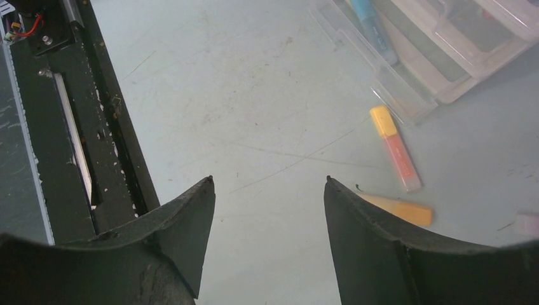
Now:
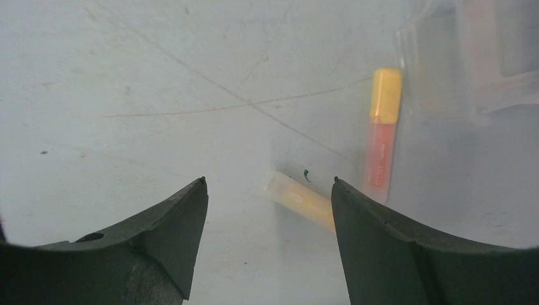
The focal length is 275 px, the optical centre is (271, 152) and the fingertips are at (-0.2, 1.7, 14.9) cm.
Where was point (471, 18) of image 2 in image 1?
[410, 63]
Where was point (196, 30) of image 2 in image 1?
[264, 131]
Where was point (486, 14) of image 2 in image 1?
[417, 58]
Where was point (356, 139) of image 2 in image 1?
[379, 153]
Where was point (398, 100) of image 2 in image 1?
[391, 119]
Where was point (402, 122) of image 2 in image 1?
[403, 132]
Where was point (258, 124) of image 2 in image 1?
[315, 167]
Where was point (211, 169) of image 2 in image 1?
[297, 204]
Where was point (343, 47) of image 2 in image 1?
[345, 107]
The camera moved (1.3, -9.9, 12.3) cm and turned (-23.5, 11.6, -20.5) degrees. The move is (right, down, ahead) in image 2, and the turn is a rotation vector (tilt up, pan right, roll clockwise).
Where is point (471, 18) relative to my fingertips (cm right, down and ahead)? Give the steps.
Same point in image 1: (410, 63)
Lens distortion: small
With the camera's turn undone = (410, 63) rotated by (23.5, -11.6, 20.5) degrees = (411, -13)
Disparity in x = 411 − 471 = -60 px
Pixels from centre = 411 − 271 = 140 px
Depth = (focal length × move right − pixels from centre × move ahead) / disparity = (275 × 1.3 − 140 × 12.3) / (-60) = (357.5 − 1722) / (-60) = -1364.5 / (-60) = 22.7 cm
Right of the camera ≈ 16.7 cm
Down from the camera ≈ -11.2 cm
Offset = (right, down, depth) − fingertips = (16.7, -11.2, 22.7) − (-0.2, 1.7, 14.9) = (16.9, -12.9, 7.8) cm
Between the fingers? no
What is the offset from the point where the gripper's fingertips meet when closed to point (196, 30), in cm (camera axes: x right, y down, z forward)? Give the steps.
Same point in image 1: (264, 131)
Lens distortion: small
With the camera's turn undone = (264, 131) rotated by (23.5, -11.6, 20.5) degrees = (235, -6)
Disparity in x = 235 − 196 = 39 px
Pixels from centre = 235 − 271 = -36 px
Depth = (focal length × move right − pixels from centre × move ahead) / disparity = (275 × 1.3 − (-36) × 12.3) / 39 = (357.5 − (-442.8)) / 39 = 800.3 / 39 = 20.5 cm
Right of the camera = (x − centre x) × depth / focal length = (196 − 271) × 20.5 / 275 = -5.6 cm
Down from the camera = (y − centre y) × depth / focal length = (30 − 152) × 20.5 / 275 = -9.1 cm
Offset = (right, down, depth) − fingertips = (-5.6, -9.1, 20.5) − (-0.2, 1.7, 14.9) = (-5.4, -10.8, 5.6) cm
Between the fingers? no
